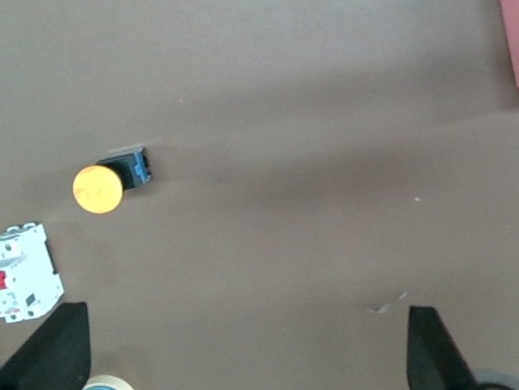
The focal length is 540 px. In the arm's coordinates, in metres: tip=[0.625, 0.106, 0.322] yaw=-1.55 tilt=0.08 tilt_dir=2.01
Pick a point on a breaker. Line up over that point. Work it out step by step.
Breaker: pixel (16, 288)
Going straight down, the gripper lands at: (302, 135)
Gap right in the image ≈ -0.245 m
Gap up in the image ≈ -0.122 m
Image right, in the arm's axes = (cos(yaw), sin(yaw)) = (cos(-1.55), sin(-1.55)) = (0.021, -1.000)
Image up, in the arm's axes = (-sin(yaw), cos(yaw)) = (1.000, 0.021)
Move = gap right × image right + gap up × image up = -0.245 × (0.021, -1.000) + (-0.122) × (1.000, 0.021) = (-0.127, 0.242) m
Target = tip + move = (0.625, 0.106) + (-0.127, 0.242) = (0.498, 0.348) m
Distance to move = √((-0.127)² + 0.242²) = 0.273 m
Lined up to begin with (within 0.02 m)? 0.273 ≥ 0.02, so no
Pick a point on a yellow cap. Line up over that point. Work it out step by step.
Yellow cap: pixel (97, 184)
Going straight down, the gripper lands at: (302, 135)
Gap right in the image ≈ -0.158 m
Gap up in the image ≈ -0.025 m
Image right, in the arm's axes = (cos(yaw), sin(yaw)) = (cos(-1.55), sin(-1.55)) = (0.021, -1.000)
Image up, in the arm's axes = (-sin(yaw), cos(yaw)) = (1.000, 0.021)
Move = gap right × image right + gap up × image up = -0.158 × (0.021, -1.000) + (-0.025) × (1.000, 0.021) = (-0.028, 0.157) m
Target = tip + move = (0.625, 0.106) + (-0.028, 0.157) = (0.597, 0.263) m
Distance to move = √((-0.028)² + 0.157²) = 0.159 m
Lined up to begin with (within 0.02 m)? 0.159 ≥ 0.02, so no
